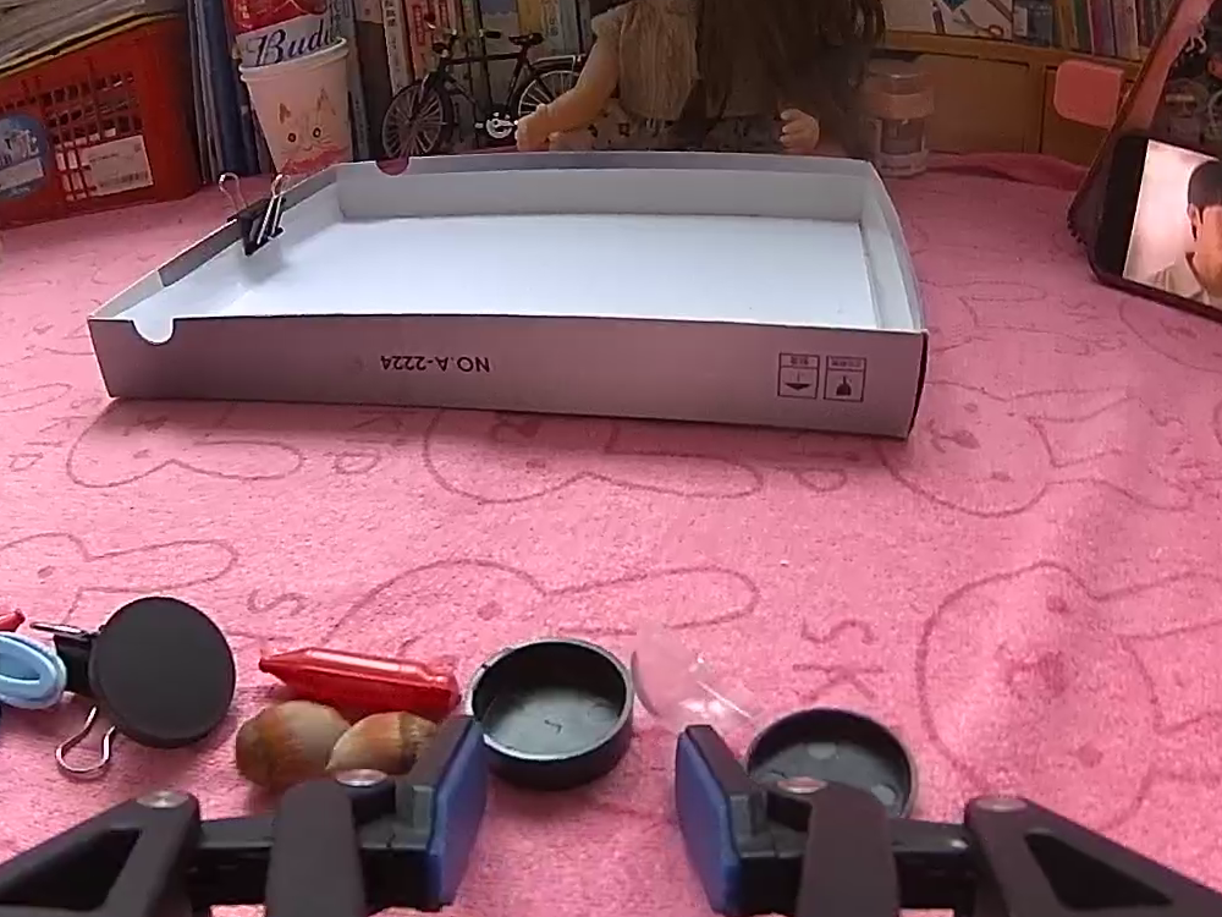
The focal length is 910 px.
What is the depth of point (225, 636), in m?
0.214
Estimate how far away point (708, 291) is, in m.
0.369
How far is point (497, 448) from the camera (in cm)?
27.7
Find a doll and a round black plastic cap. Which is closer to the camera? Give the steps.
Doll: pixel (736, 9), depth ~ 44.0 cm
Round black plastic cap: pixel (552, 704), depth ~ 17.4 cm
Comparison: 17.4 < 44.0
Closer: round black plastic cap
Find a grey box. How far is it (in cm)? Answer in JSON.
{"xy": [750, 291], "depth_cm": 36.9}
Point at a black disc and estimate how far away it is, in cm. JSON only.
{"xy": [159, 660], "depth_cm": 18.2}
